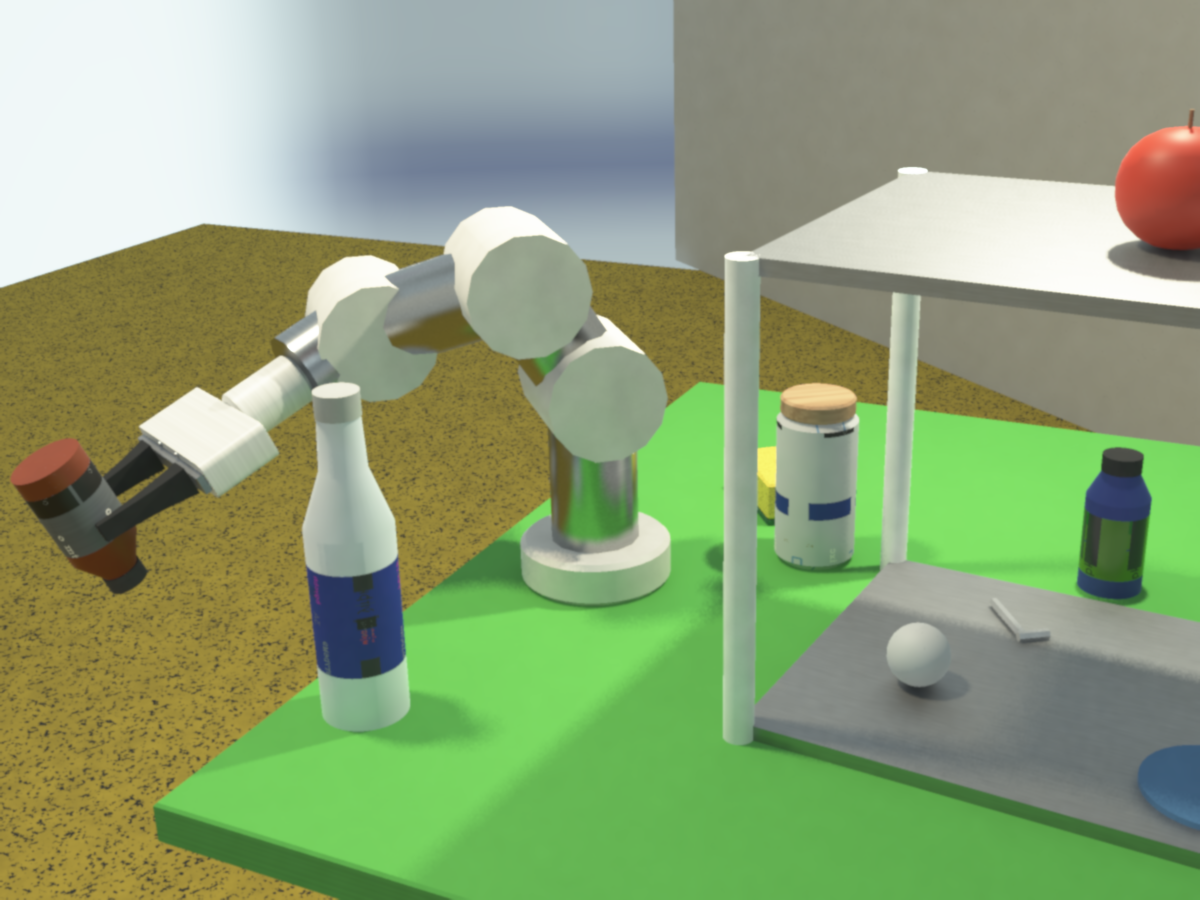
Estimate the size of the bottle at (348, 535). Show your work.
Real size ≈ 23.6 cm
Endpoints: (334, 383), (368, 730)
Apparent size = √((368 - 334)² + (730 - 383)²) = 349 px
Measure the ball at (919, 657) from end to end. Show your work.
Real size ≈ 4.2 cm
Endpoints: (919, 623), (919, 686)
Apparent size = 686 - 623 = 63 px
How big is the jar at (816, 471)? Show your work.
Real size ≈ 14.9 cm
Endpoints: (815, 569), (818, 384)
Apparent size = √((818 - 815)² + (569 - 384)²) = 185 px
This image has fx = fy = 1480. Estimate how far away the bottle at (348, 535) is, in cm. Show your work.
Distance = focal length × real size / apparent size = 1480 × 23.6 / 349 = 100.1 cm
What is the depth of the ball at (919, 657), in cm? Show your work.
Distance = focal length × real size / apparent size = 1480 × 4.2 / 63 = 98.7 cm
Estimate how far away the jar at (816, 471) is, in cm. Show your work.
Distance = focal length × real size / apparent size = 1480 × 14.9 / 185 = 119.2 cm
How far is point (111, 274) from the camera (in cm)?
597.8
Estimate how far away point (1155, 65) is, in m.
3.629
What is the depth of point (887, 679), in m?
1.016
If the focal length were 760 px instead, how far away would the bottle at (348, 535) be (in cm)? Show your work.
Distance = focal length × real size / apparent size = 760 × 23.6 / 349 = 51.4 cm
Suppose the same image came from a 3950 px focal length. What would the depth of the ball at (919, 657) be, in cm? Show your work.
Distance = focal length × real size / apparent size = 3950 × 4.2 / 63 = 263.3 cm
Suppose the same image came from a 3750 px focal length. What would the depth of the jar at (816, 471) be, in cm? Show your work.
Distance = focal length × real size / apparent size = 3750 × 14.9 / 185 = 302.0 cm
